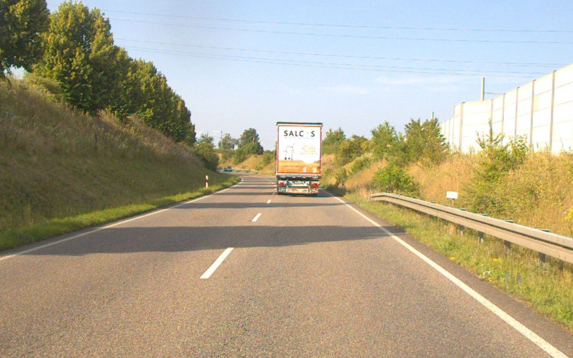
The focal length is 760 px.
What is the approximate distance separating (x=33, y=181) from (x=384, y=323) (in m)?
21.7

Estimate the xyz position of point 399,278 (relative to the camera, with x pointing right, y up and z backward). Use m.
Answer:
(1.61, -1.36, -10.78)

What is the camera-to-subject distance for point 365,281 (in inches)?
410

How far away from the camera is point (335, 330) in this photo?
720cm

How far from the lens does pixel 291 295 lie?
9184 millimetres

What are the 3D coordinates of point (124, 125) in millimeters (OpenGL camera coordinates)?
(-13643, 4272, -64310)

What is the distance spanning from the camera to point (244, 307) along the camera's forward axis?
8.47 meters

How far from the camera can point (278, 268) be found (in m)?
11.7

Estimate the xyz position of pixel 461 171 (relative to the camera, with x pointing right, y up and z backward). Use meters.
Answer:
(8.02, 0.33, -34.34)

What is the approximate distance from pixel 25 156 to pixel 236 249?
17467mm

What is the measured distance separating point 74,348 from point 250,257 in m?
6.74

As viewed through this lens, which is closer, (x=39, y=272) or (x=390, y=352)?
(x=390, y=352)

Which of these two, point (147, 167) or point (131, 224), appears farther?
point (147, 167)

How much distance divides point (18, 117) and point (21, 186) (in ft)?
26.4

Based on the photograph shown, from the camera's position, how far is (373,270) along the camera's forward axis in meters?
11.6

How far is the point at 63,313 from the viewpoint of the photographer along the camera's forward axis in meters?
8.07

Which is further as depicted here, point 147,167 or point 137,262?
point 147,167

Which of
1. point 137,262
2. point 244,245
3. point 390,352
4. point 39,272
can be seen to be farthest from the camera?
point 244,245

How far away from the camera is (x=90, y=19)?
177 ft

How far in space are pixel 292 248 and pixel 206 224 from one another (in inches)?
255

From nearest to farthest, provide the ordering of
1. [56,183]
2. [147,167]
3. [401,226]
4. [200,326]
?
[200,326] → [401,226] → [56,183] → [147,167]

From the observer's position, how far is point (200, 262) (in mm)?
12266

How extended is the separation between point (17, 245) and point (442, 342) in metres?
10.1
